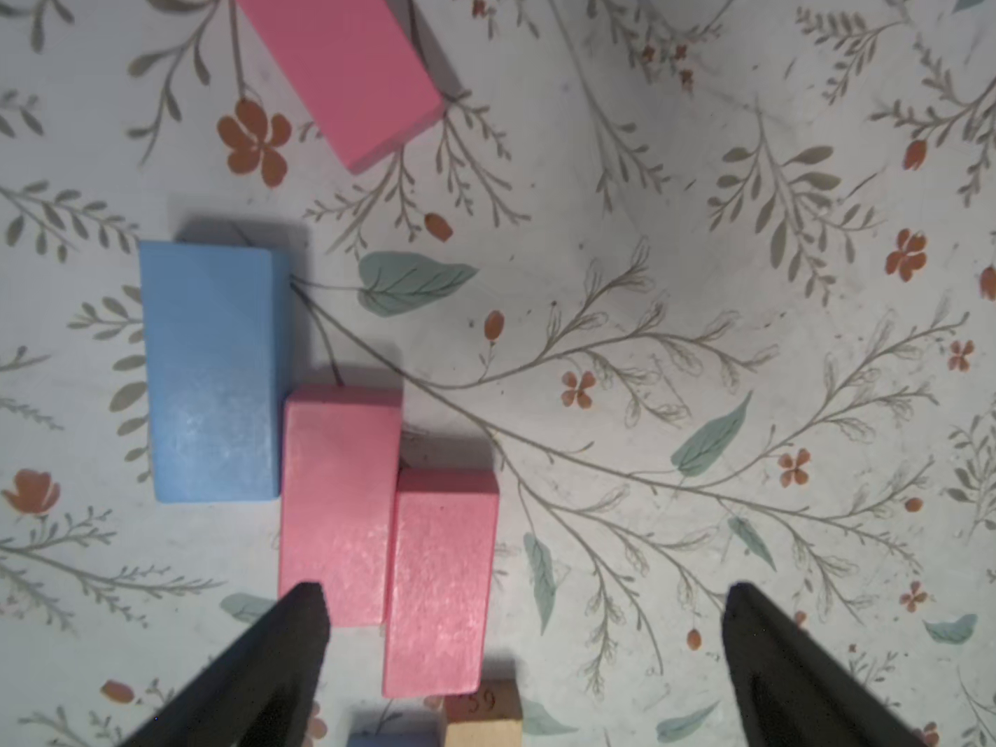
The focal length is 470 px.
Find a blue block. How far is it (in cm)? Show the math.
Location: (209, 369)
Edges: (216, 245), (223, 502)
Size in pixels = √((223 - 216)² + (502 - 245)²) = 257 px
True size ≈ 6.1 cm
Depth = focal length · true size / size in pixels = 470 · 6.1 / 257 = 11.2 cm
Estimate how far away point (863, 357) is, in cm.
16.6
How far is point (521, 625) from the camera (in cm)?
15.8
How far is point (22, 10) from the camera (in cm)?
10.8
